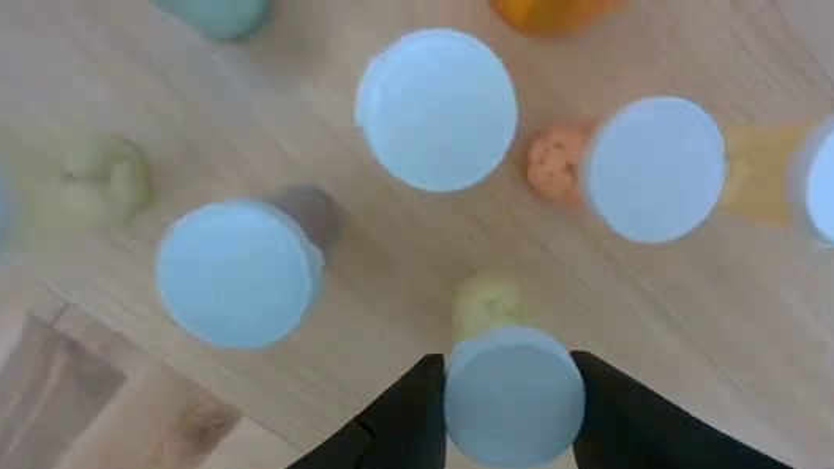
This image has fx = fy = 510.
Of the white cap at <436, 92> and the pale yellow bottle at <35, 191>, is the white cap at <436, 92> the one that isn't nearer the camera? no
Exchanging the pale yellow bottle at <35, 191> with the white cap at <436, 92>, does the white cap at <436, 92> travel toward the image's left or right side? left
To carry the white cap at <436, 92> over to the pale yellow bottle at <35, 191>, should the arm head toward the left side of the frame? yes
